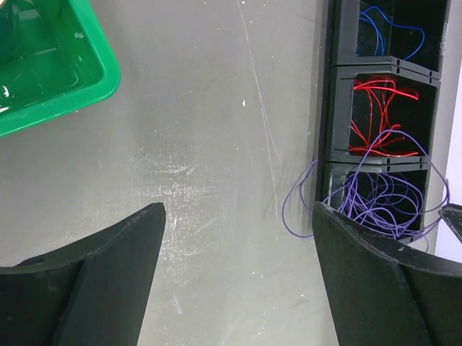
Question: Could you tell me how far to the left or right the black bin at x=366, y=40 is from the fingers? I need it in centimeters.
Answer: About 19.4 centimeters to the right.

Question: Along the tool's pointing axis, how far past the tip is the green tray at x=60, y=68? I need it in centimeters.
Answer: 12.2 centimeters from the fingertips.

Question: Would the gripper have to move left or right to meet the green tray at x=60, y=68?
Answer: Easy: left.

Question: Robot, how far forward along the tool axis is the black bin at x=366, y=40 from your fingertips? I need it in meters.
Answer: About 0.346 meters.

